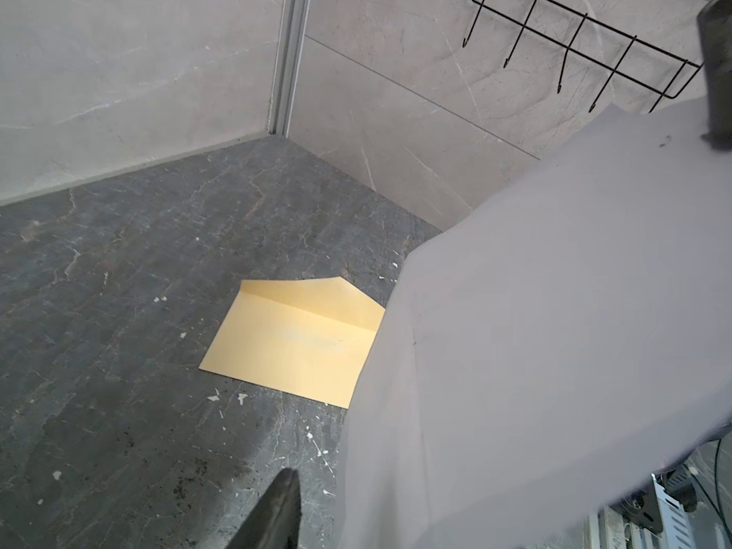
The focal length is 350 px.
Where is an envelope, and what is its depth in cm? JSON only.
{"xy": [301, 345], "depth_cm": 39.7}
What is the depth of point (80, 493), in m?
0.247
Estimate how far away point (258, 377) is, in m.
0.353
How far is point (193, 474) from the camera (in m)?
0.277
